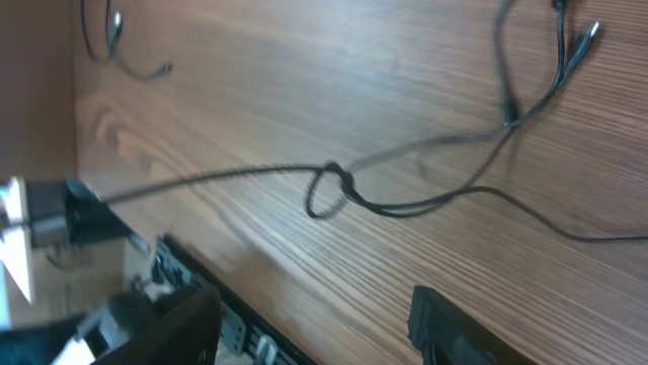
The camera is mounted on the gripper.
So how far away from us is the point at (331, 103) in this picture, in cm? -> 33.4
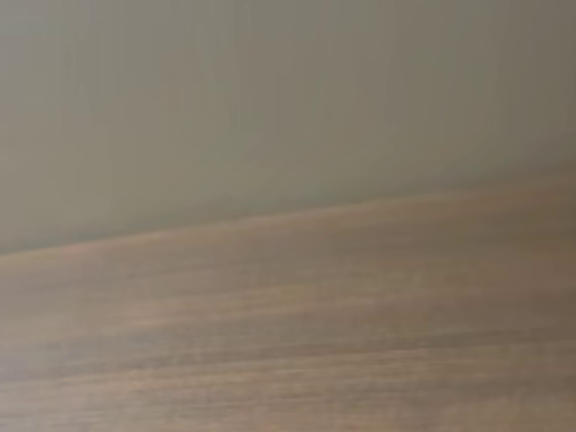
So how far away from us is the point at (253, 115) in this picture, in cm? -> 62.2
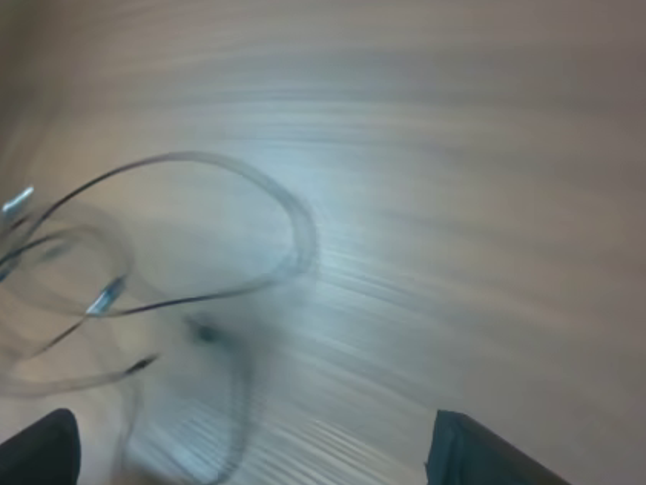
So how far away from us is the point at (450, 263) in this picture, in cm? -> 39.0
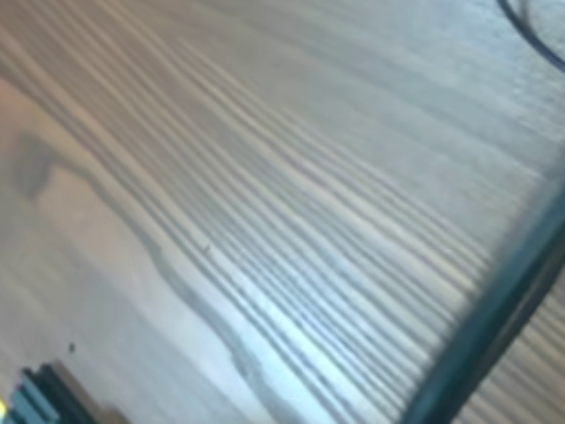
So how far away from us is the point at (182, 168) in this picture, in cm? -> 41.0
